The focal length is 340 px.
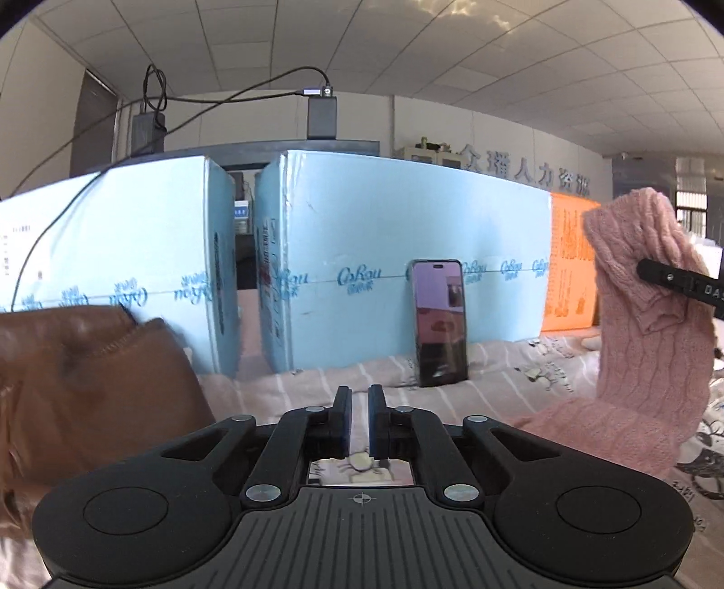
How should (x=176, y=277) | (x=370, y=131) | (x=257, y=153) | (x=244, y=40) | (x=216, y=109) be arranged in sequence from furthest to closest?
(x=370, y=131) → (x=216, y=109) → (x=244, y=40) → (x=257, y=153) → (x=176, y=277)

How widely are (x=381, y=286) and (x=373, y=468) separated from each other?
0.20 meters

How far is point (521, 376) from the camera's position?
38.1 cm

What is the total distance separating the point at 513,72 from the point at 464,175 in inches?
136.00

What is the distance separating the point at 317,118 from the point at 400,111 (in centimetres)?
405.5

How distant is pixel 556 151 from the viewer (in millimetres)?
4307

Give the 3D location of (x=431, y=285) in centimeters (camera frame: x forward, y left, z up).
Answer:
(39.5, -8.0, 3.2)

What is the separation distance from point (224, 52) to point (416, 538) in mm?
3484

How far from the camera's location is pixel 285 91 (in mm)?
3320

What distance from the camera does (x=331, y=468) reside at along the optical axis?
0.830 feet

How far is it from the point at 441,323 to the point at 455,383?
0.241 feet

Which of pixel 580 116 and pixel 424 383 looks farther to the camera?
pixel 580 116

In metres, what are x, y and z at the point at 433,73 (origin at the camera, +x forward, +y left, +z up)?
(2.906, -0.739, 2.549)

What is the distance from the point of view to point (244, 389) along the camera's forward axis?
1.080 ft

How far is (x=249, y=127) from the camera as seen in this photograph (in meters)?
3.31

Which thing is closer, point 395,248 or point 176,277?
point 176,277

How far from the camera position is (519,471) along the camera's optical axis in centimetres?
6.3

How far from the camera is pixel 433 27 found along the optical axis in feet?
6.49

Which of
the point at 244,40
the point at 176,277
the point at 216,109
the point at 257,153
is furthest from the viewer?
the point at 216,109

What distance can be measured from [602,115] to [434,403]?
480.2 centimetres

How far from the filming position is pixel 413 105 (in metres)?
3.71

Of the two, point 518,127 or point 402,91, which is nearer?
point 402,91

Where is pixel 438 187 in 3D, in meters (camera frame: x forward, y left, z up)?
(0.390, -0.091, 0.154)
